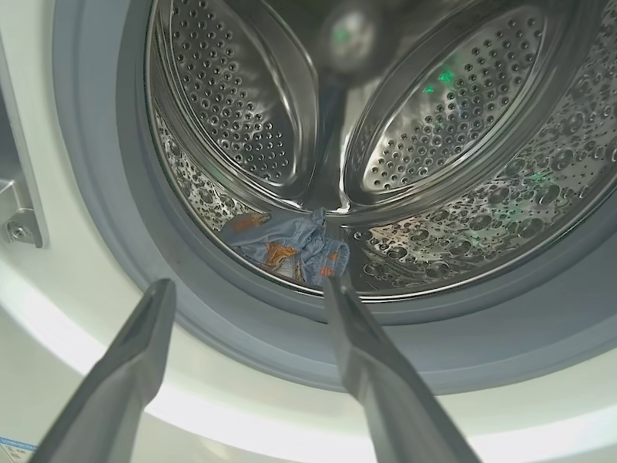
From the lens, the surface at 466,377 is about 23.8 cm away.
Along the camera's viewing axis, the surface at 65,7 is 9.4 cm out.
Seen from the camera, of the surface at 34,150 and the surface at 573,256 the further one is the surface at 573,256.
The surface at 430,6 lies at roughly 34.6 cm from the camera.
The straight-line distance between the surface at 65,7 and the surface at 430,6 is 33.4 cm.
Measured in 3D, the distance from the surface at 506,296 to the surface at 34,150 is 27.9 cm.
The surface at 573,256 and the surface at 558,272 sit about 1.3 cm from each other.
